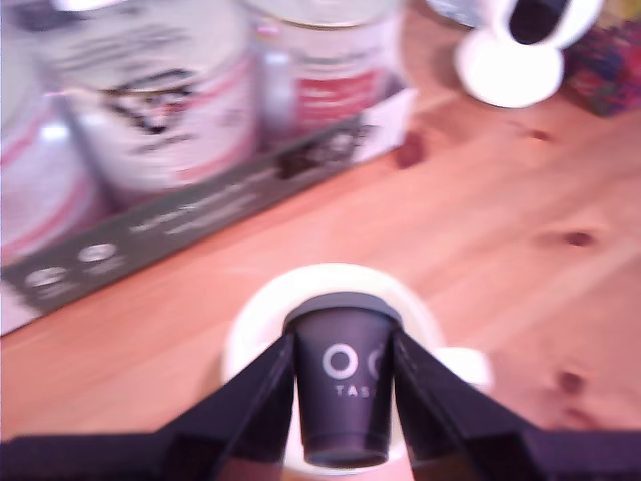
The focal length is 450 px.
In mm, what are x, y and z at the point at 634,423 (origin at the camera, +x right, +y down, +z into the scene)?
(171, 99, 246)

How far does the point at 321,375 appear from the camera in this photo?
116 mm

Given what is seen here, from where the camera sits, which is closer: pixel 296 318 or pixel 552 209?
pixel 296 318

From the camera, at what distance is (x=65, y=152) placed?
21.8cm

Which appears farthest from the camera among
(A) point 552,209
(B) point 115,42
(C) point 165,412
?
(A) point 552,209

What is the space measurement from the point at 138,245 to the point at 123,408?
3.43 inches

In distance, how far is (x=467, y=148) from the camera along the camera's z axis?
1.160 ft

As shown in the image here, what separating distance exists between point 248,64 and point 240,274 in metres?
0.122

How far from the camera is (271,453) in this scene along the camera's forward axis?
0.103 m

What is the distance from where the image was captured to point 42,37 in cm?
20.7

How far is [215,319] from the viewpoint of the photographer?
26.4 cm

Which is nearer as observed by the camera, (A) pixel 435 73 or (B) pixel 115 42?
(B) pixel 115 42

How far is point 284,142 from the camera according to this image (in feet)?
0.962

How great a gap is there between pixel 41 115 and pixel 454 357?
204 millimetres

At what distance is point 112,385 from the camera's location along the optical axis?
241mm

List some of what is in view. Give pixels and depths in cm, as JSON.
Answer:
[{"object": "coffee cup", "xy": [258, 306], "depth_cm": 18.6}, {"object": "coffee capsule", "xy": [343, 396], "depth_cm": 11.1}]

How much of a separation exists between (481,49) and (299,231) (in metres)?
0.212

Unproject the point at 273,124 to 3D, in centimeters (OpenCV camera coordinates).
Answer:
(-2.8, -7.2, 28.2)
